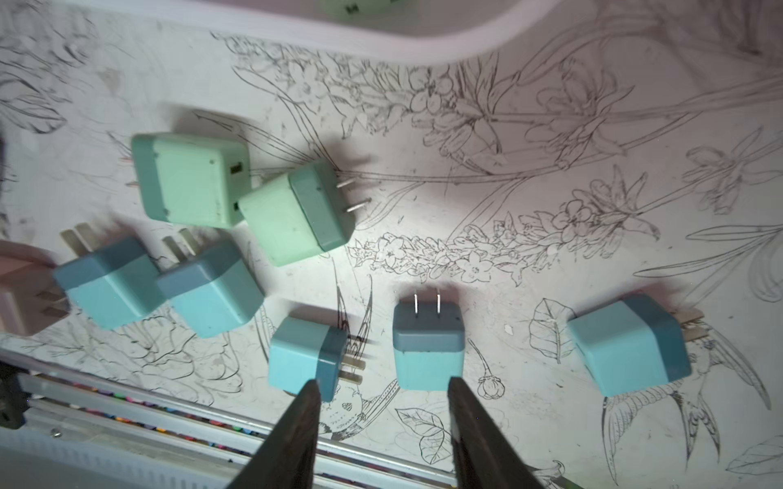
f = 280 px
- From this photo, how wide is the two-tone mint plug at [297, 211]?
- 4.9 cm
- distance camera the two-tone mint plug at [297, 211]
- 13.4 cm
